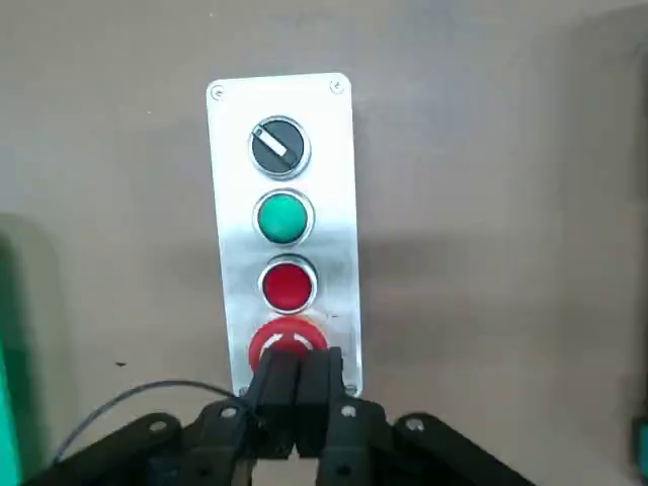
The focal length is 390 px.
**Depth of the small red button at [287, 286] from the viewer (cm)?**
I'd estimate 19.1 centimetres.

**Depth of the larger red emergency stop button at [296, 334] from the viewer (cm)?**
I'd estimate 18.5 centimetres.

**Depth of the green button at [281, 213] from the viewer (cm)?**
I'd estimate 18.7 centimetres.

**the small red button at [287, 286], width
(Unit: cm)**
I'd put it at 2.4 centimetres.

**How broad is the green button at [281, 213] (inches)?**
roughly 0.9 inches

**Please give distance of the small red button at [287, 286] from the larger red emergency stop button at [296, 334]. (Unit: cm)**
Somewhere around 2.4 centimetres.

